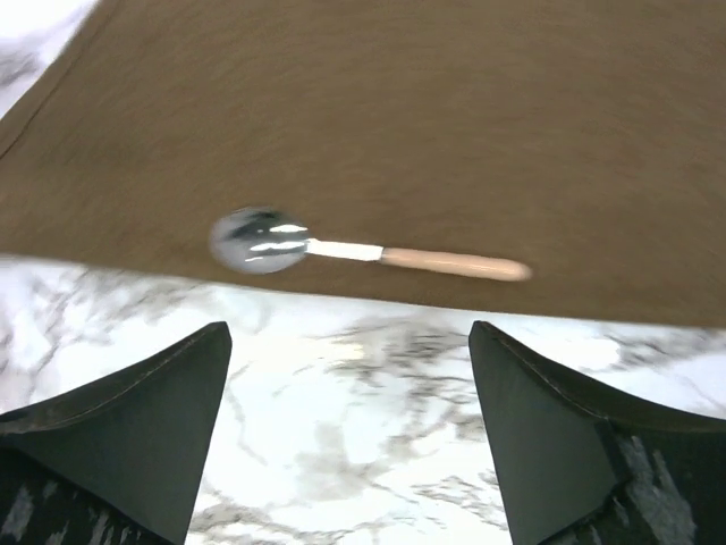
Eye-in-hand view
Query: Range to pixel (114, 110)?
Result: 26.4 cm
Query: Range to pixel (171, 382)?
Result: 10.6 cm
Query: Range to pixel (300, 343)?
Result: 26.8 cm
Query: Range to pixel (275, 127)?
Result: 24.2 cm
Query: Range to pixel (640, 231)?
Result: 22.9 cm
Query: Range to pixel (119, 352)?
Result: 28.7 cm
